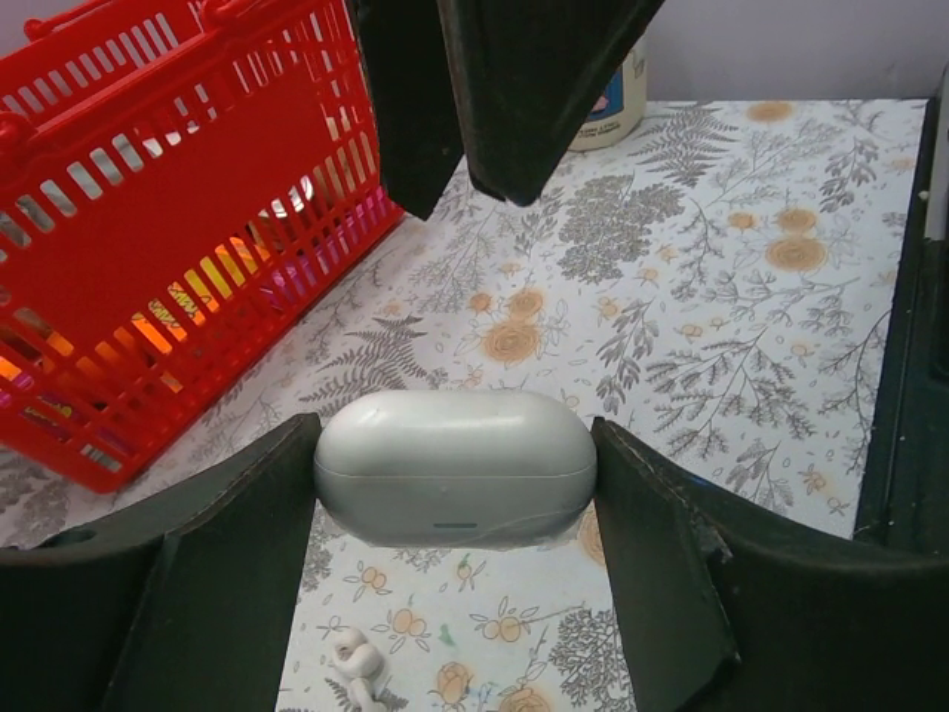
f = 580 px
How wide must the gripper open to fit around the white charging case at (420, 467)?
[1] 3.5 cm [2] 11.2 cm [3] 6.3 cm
[1]

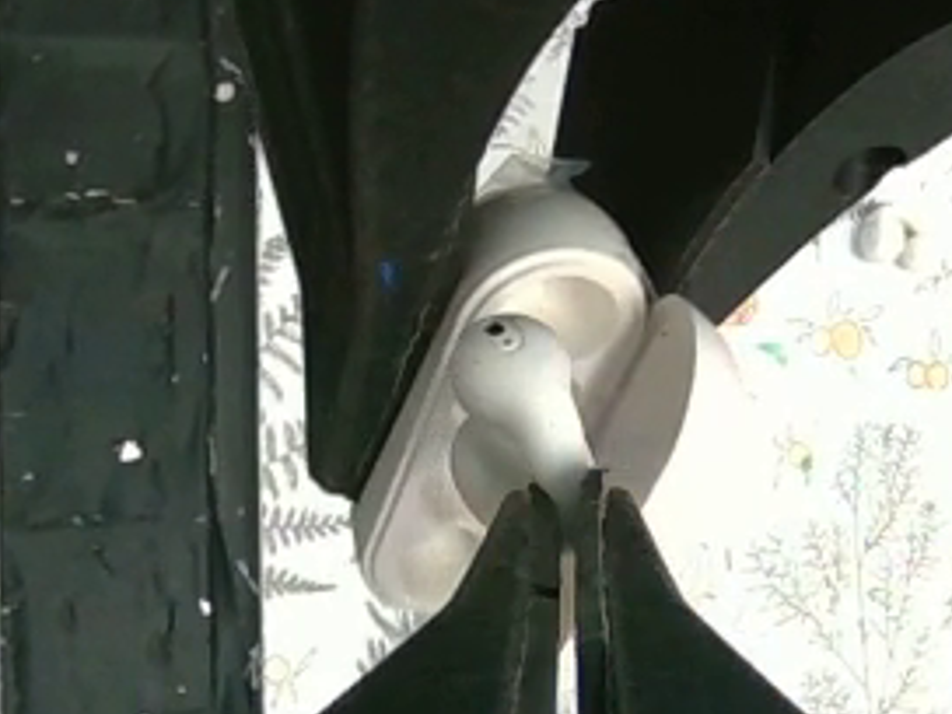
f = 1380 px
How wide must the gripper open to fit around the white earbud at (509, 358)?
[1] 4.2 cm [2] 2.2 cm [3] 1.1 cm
[3]

